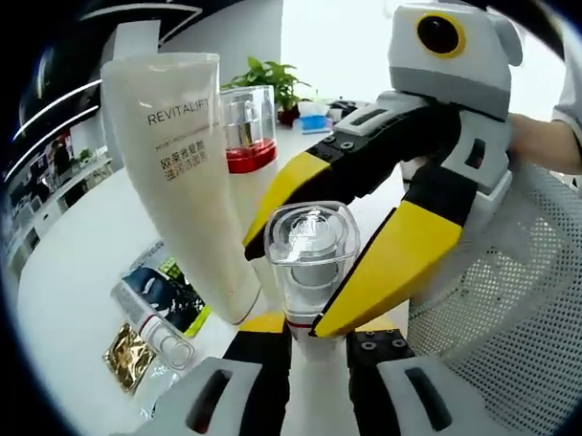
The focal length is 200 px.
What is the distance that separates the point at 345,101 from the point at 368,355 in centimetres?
149.5

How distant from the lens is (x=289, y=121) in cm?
91.8

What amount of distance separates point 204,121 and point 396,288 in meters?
0.09

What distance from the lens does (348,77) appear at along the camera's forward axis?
172.4 centimetres

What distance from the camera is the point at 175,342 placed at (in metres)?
0.12

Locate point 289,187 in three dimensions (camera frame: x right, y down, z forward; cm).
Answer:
(-0.1, -1.2, 8.0)

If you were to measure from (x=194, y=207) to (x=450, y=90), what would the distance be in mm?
138

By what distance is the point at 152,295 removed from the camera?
173 mm

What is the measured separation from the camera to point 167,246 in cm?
7.7

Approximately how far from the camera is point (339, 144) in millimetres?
84

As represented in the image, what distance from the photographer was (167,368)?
112mm

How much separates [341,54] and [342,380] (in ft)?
7.97

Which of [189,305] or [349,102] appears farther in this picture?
[349,102]

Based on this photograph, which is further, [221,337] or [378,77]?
[378,77]

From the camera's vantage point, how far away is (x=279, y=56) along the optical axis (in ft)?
5.79

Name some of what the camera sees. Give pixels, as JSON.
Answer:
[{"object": "clear square-capped bottle", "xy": [310, 249]}, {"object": "white table", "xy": [73, 269]}]

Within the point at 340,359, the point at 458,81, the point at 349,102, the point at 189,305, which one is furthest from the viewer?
the point at 349,102

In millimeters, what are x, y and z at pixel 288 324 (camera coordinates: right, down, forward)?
(-2, 52, 89)
